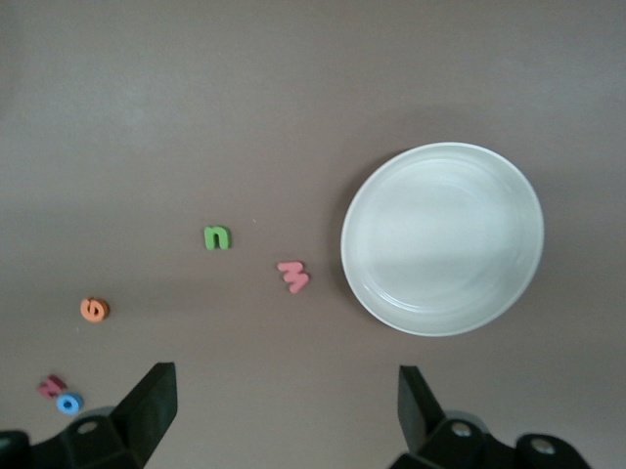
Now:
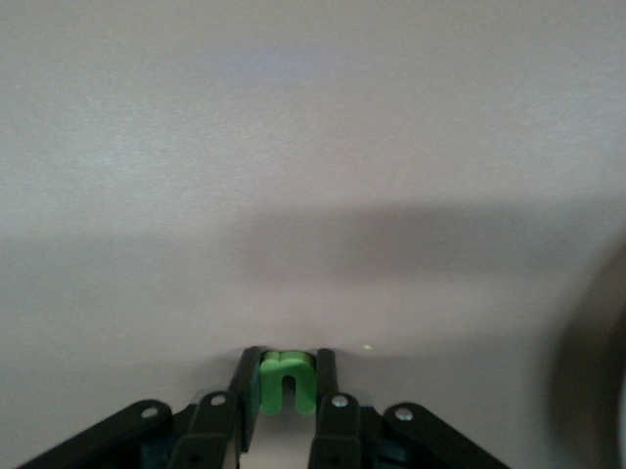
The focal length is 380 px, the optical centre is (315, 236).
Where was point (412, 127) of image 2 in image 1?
[267, 132]
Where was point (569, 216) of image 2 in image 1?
[331, 168]
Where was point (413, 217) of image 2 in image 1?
[269, 168]
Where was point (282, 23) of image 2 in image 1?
[213, 89]
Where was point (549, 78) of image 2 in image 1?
[320, 113]
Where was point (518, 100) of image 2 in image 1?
[309, 121]
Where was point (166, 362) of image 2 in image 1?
[172, 229]
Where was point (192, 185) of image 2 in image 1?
[180, 155]
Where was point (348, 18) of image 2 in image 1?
[240, 87]
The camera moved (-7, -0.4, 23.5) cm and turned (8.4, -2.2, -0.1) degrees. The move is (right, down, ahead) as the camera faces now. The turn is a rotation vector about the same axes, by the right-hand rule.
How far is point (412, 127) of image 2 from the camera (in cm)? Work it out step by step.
Match in image 1: (267, 132)
Lens distortion: small
Corrected for the turn = (267, 132) rotated by (-8.4, 2.2, 0.1) degrees = (283, 190)
Disparity in x = 283 - 412 = -129 px
Pixels from centre = 283 - 315 = -32 px
Depth = (focal length · move right - pixels from centre · move ahead) / disparity = (380 · (-7) - (-32) · 23.5) / (-129) = (-2660 - (-752)) / (-129) = -1908 / (-129) = 14.8 cm
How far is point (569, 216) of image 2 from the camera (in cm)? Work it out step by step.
Match in image 1: (331, 168)
Lens distortion: small
Corrected for the turn = (331, 168) rotated by (-8.4, 2.2, 0.1) degrees = (345, 224)
Disparity in x = 345 - 569 = -224 px
Pixels from centre = 345 - 315 = 30 px
Depth = (focal length · move right - pixels from centre · move ahead) / disparity = (380 · (-7) - 30 · 23.5) / (-224) = (-2660 - 705) / (-224) = -3365 / (-224) = 15.0 cm
